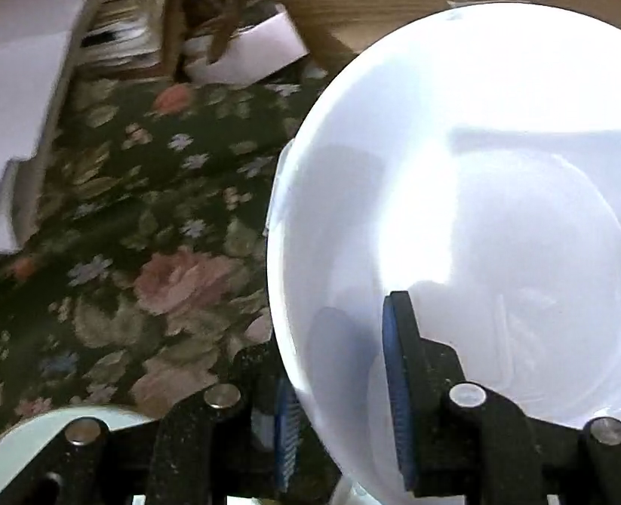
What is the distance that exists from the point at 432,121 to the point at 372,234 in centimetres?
3.8

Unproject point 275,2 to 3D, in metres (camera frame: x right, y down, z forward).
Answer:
(-0.024, -0.153, 0.257)

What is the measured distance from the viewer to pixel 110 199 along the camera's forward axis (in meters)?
0.26

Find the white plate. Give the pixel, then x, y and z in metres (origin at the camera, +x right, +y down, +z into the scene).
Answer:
(513, 186), at (0.067, -0.021, 0.141)

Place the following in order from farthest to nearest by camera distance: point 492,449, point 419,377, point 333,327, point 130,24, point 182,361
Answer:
1. point 182,361
2. point 130,24
3. point 333,327
4. point 419,377
5. point 492,449

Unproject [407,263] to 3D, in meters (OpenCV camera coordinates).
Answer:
(0.029, 0.003, 0.138)

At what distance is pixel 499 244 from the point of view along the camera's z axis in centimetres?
13.9

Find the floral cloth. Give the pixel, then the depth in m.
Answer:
(106, 247), 0.281 m

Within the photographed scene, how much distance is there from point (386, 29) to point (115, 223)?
0.26 meters

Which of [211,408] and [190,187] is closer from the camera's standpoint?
[211,408]

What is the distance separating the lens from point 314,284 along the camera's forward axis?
0.356 ft

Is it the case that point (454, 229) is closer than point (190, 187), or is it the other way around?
point (454, 229)

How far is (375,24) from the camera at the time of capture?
0.34m

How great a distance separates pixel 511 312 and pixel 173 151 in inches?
7.72

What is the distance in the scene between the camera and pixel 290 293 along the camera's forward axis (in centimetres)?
9.6

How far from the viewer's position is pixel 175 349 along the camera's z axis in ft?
0.82

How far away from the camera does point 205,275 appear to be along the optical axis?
0.28 metres

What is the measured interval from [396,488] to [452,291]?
6.4 cm

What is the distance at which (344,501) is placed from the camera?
0.18m
